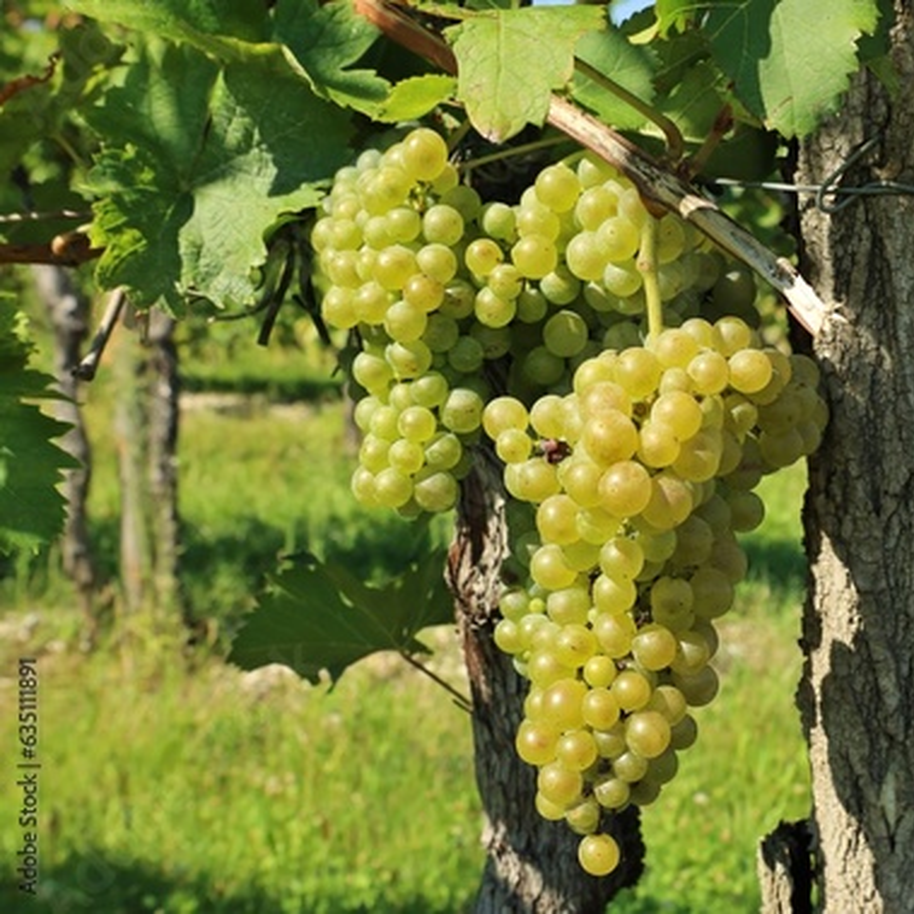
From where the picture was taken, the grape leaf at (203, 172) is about 29.2 inches away.
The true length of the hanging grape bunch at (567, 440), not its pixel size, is 8.2 inches.
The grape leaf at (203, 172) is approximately 3.8 inches in width.
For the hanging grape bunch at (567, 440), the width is 5.5 inches.
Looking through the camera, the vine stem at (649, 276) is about 25.2 inches away.
